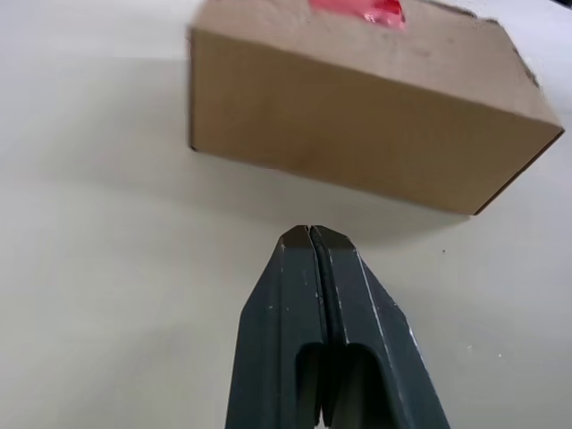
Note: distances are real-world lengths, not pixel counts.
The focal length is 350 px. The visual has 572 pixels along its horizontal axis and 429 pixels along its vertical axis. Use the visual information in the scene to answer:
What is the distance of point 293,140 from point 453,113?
2.52 inches

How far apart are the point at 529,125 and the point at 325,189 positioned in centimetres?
8.4

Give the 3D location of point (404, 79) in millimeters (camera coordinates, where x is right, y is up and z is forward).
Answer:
(43, 50, 129)

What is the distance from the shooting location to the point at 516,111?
0.439ft

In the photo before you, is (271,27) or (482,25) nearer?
(271,27)

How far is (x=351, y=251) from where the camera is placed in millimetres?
72

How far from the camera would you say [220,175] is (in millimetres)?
150

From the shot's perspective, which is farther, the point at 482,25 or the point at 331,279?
the point at 482,25

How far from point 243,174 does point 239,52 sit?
0.162 ft

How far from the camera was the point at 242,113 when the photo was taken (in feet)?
0.47

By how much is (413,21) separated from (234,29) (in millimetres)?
93

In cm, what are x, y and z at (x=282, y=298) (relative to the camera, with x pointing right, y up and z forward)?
(-0.1, -1.5, 6.3)

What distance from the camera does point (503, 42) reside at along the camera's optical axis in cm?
17.7

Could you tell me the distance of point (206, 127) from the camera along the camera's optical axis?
150 millimetres

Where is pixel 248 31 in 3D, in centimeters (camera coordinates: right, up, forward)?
(-1.4, 6.6, 12.5)

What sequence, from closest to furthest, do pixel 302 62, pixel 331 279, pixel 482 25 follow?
pixel 331 279, pixel 302 62, pixel 482 25

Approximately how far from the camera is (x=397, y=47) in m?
0.14

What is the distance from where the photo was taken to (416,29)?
6.34 inches

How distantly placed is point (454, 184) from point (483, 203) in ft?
0.07

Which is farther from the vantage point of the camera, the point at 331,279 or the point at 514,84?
the point at 514,84

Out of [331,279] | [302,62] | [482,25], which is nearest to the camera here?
[331,279]

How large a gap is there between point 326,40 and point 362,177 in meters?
0.06

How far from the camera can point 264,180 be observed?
0.15 m
